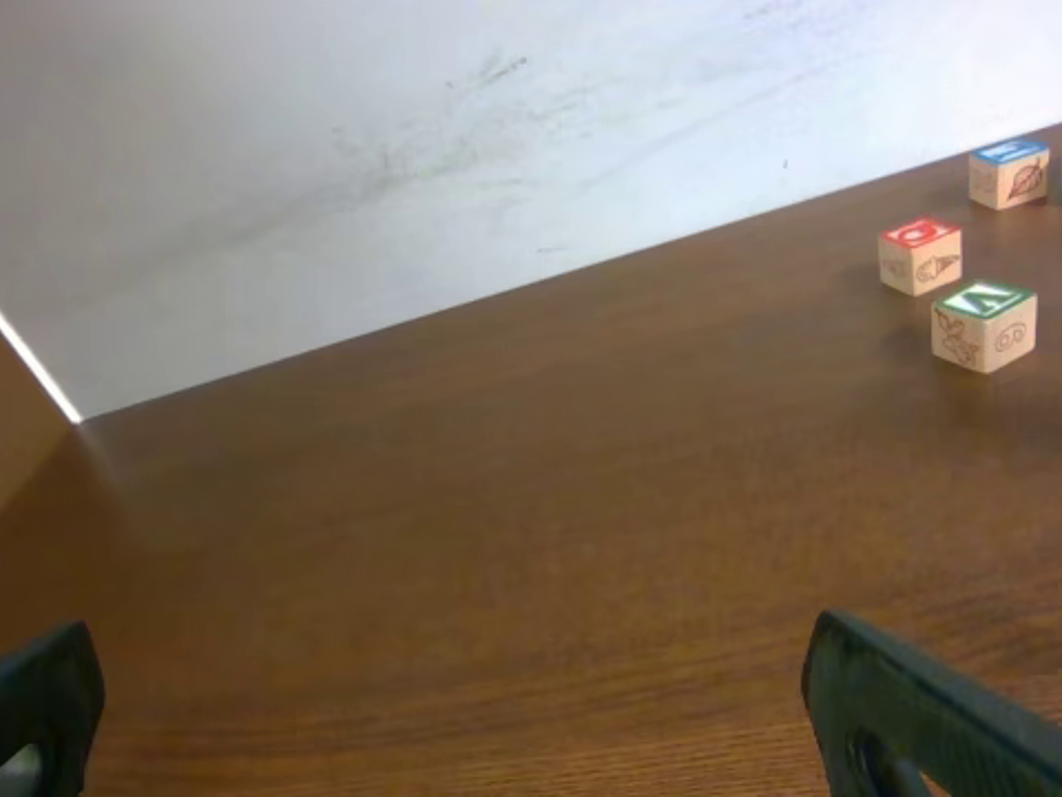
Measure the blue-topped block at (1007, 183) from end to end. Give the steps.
True size ≈ 4.1 cm
Edge pixels: (1006, 209), (1010, 143)
Apparent size = √((1010 - 1006)² + (209 - 143)²) = 66 px
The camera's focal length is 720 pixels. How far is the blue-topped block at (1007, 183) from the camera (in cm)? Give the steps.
Depth = focal length · true size / apparent size = 720 · 4.1 / 66 = 44.7 cm
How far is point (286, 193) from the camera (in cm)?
60.4
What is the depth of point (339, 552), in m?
0.403
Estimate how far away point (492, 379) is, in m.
0.505
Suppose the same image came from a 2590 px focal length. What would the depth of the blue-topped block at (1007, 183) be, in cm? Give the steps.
Depth = focal length · true size / apparent size = 2590 · 4.1 / 66 = 160.9 cm
